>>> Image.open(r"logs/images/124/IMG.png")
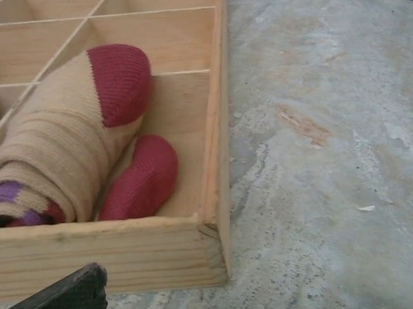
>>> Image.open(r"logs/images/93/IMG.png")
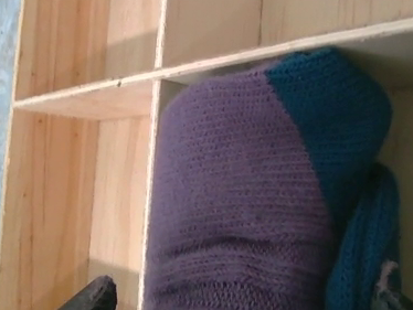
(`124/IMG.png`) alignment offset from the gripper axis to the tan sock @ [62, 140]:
Left by 3 in, up by 1 in
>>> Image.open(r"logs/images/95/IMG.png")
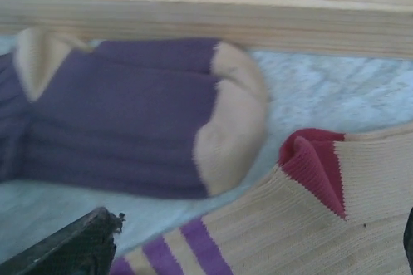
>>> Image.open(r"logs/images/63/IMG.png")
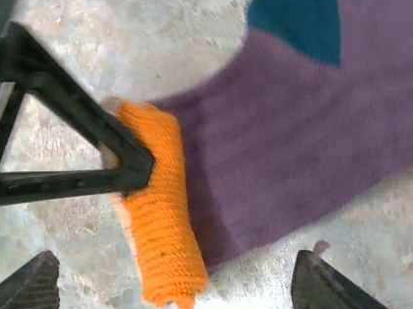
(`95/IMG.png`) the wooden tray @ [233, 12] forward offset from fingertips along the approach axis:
5 in
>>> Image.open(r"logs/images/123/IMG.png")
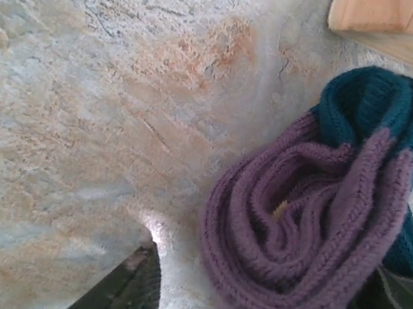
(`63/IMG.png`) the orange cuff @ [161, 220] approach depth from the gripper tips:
2 in
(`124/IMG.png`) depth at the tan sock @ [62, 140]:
6 in
